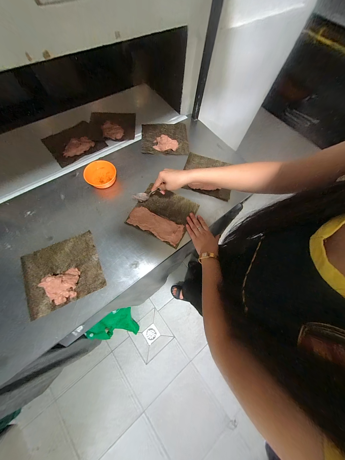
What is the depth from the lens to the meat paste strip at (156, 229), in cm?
49.0
